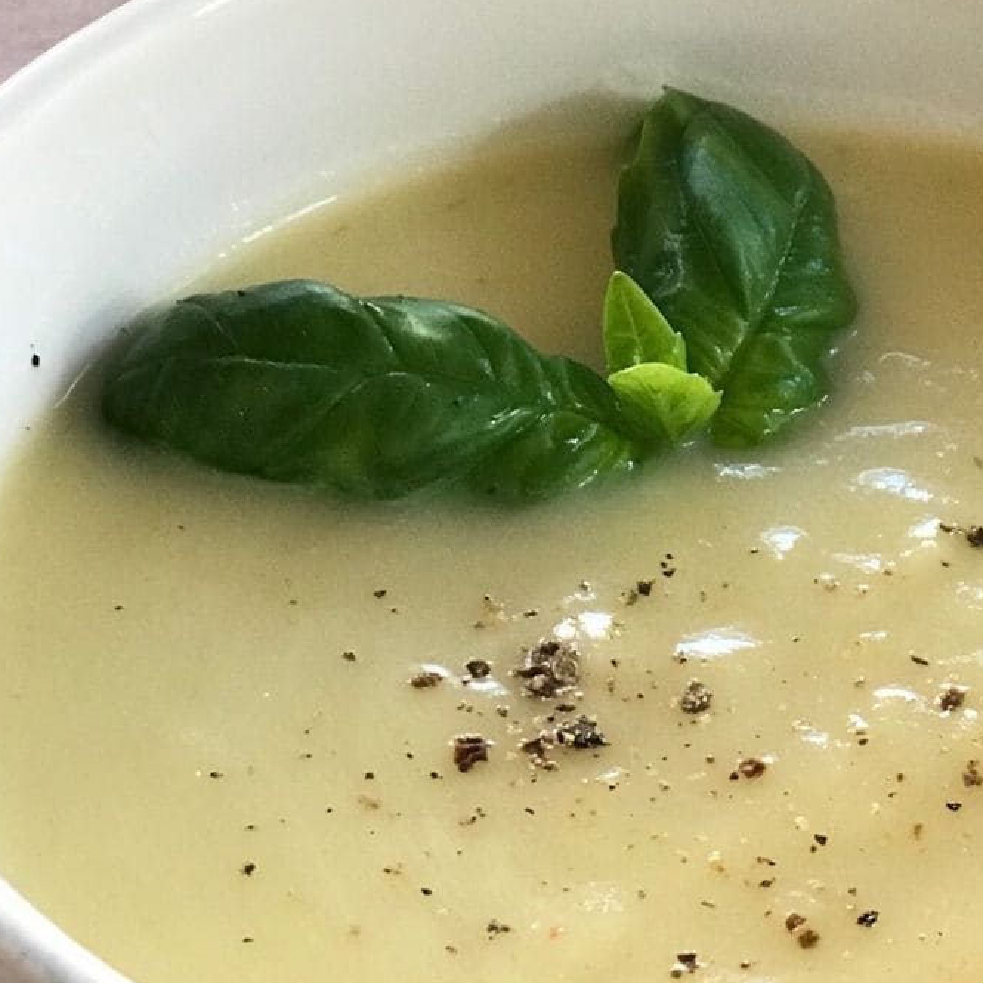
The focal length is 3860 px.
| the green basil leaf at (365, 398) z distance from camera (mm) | 292 |
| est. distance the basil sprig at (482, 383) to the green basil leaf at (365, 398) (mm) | 9 |
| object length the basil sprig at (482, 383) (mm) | 56 |
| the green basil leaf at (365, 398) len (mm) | 40 |
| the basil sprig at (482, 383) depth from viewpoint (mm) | 294 |
